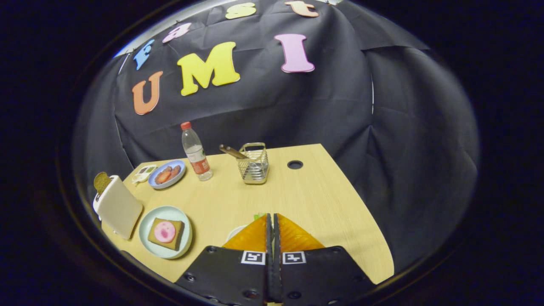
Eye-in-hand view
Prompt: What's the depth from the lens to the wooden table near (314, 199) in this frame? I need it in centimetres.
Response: 32.3 cm

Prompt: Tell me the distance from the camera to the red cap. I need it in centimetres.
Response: 34.4 cm

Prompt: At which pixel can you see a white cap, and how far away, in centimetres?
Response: I don't see a white cap.

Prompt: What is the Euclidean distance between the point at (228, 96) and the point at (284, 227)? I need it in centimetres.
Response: 69.7 cm

